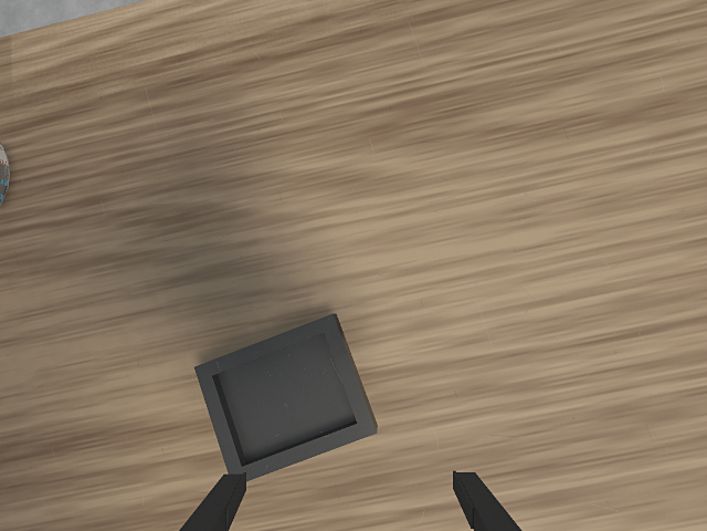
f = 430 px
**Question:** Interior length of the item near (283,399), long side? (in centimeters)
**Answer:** 6.6 centimetres

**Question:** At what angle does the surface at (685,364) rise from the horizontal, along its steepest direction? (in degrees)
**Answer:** 0 deg

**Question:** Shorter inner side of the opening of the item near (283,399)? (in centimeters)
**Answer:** 5.0 centimetres

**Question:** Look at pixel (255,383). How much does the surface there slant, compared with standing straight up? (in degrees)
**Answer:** 90 deg

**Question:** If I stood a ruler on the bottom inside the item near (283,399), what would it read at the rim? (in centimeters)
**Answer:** 0.8 centimetres

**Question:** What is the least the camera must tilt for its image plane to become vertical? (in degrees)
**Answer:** 82 deg

